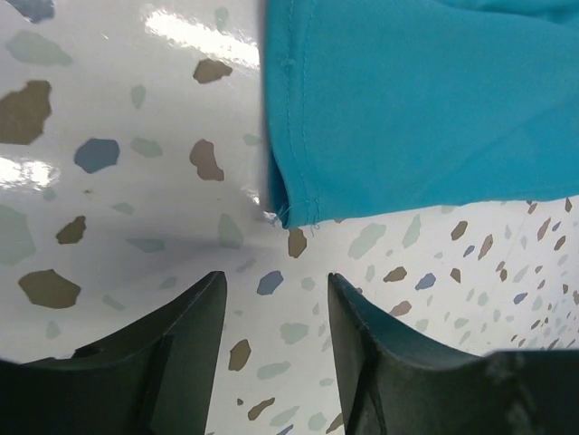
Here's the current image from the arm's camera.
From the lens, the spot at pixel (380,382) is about 6 cm away.
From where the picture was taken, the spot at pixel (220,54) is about 14 cm away.
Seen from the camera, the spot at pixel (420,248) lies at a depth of 23 cm.
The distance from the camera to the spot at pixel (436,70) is 18 cm.
